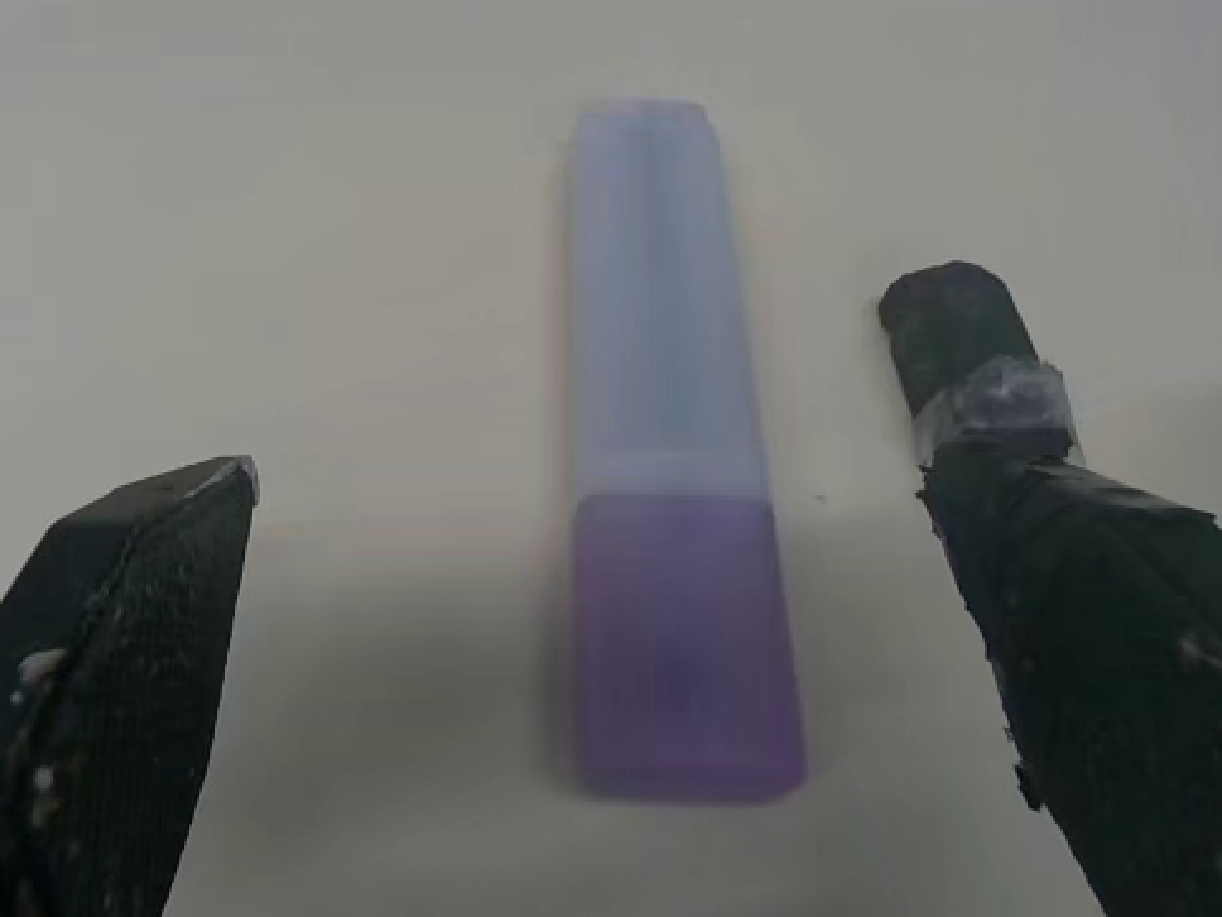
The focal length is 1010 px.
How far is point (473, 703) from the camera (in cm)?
13.1
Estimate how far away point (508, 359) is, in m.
0.164
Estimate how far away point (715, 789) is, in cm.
11.8
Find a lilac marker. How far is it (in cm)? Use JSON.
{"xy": [688, 716], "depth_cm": 12.0}
